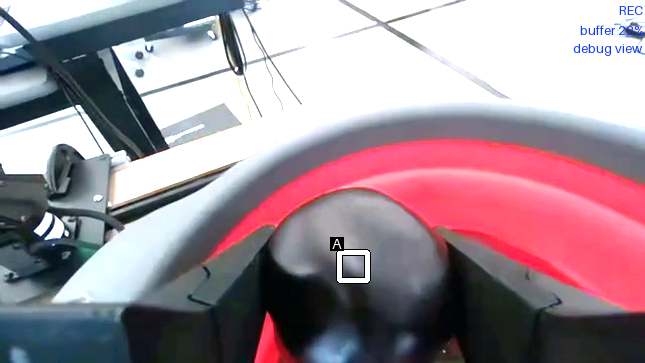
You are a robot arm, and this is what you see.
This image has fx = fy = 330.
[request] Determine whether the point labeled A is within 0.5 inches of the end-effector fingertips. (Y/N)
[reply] N.
